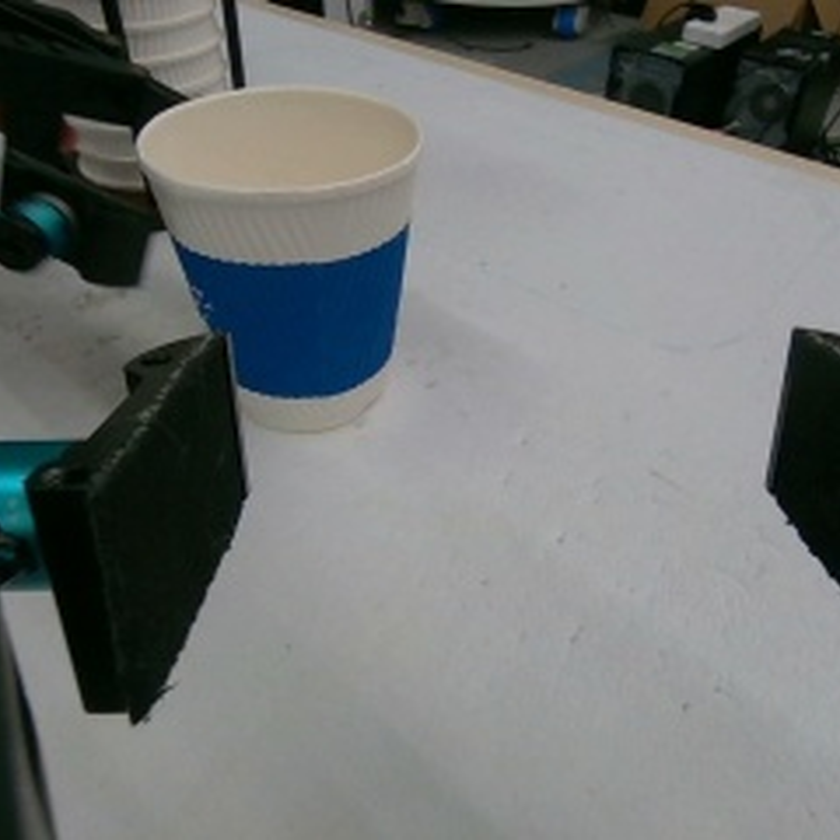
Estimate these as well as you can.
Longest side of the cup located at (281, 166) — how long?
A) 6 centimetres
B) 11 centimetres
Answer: B
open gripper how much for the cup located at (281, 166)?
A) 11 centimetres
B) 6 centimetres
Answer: B
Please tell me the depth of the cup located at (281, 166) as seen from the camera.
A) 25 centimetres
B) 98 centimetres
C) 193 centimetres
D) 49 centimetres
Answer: A
